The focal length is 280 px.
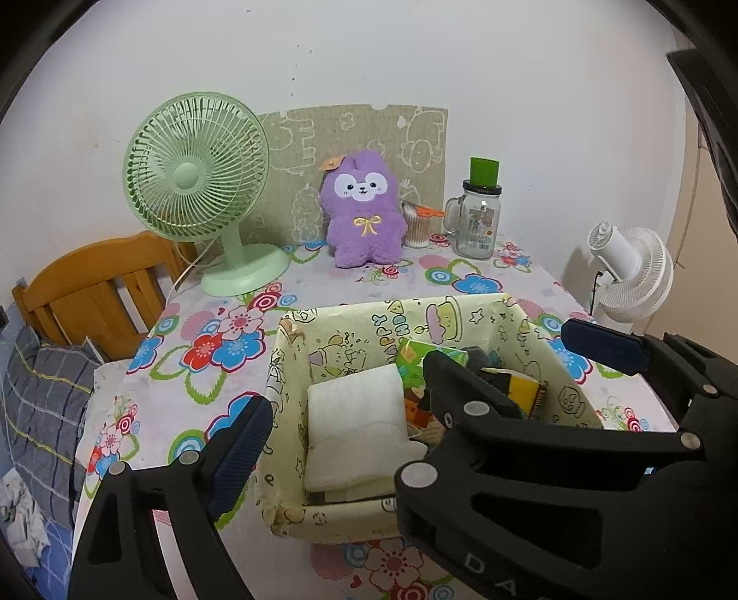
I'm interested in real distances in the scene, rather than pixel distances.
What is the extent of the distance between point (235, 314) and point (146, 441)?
225mm

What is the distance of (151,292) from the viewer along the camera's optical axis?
541 mm

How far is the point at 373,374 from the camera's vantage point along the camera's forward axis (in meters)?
0.196

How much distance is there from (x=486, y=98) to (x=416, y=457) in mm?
648

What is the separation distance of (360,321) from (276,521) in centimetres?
15.5

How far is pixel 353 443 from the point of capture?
0.519 feet

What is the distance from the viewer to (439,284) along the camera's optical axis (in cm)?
42.9

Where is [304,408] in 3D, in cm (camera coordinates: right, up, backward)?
(-5.1, -6.5, -20.6)

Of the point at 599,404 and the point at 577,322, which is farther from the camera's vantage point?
the point at 599,404

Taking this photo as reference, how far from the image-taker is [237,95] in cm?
35.8

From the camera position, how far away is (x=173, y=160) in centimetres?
24.3

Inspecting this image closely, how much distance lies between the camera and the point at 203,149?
252 mm

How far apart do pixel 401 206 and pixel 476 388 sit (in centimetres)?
53.8

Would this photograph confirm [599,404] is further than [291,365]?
Yes

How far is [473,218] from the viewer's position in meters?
0.455

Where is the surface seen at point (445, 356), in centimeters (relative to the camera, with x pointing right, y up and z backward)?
(2.8, -1.3, -10.7)

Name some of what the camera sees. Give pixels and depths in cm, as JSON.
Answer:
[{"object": "yellow-brown cartoon tissue pack", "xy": [526, 393], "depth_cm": 16.5}, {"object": "purple plush", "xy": [365, 207], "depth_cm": 44.0}, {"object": "pale yellow cartoon-print fabric basket", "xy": [461, 319], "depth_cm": 23.3}, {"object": "white folded cloth", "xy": [355, 415], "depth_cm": 17.2}]

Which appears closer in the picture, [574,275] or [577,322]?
[577,322]
